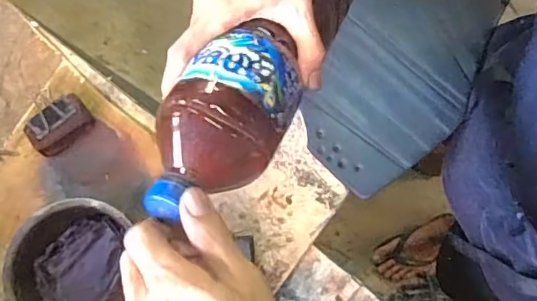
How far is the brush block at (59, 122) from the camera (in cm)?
61.2
